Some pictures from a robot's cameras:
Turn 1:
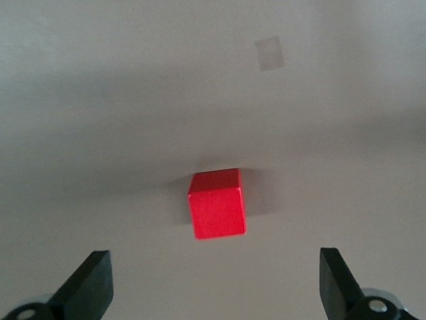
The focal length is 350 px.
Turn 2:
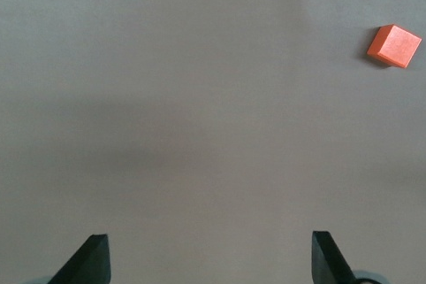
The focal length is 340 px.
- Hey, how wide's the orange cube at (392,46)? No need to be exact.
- 0.06m.
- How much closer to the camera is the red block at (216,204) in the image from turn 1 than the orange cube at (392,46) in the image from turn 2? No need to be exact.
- 0.18m.
